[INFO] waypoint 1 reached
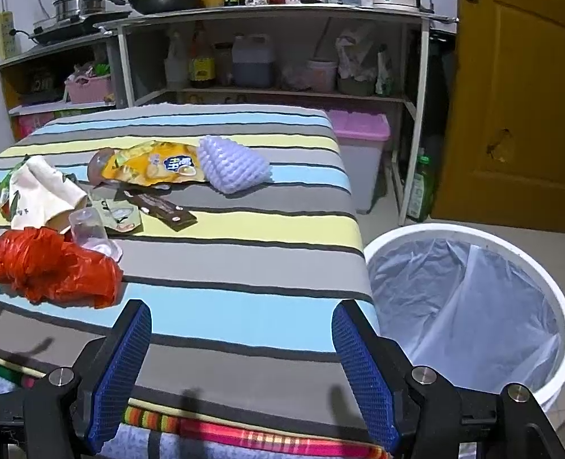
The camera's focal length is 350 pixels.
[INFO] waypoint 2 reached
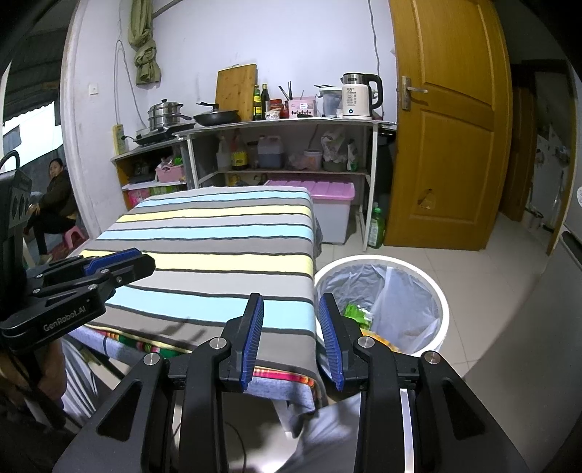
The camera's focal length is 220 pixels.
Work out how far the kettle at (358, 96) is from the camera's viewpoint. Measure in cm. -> 81.0 cm
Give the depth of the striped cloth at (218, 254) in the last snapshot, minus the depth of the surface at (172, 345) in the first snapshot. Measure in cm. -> 18.7 cm
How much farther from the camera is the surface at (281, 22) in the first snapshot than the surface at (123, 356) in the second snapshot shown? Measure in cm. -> 104.4 cm
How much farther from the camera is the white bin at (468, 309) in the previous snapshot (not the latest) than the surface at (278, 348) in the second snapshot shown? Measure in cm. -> 15.5 cm
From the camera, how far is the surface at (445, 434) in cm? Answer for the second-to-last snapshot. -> 5.9 cm
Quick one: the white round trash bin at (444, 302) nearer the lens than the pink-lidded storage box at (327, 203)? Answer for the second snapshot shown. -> yes
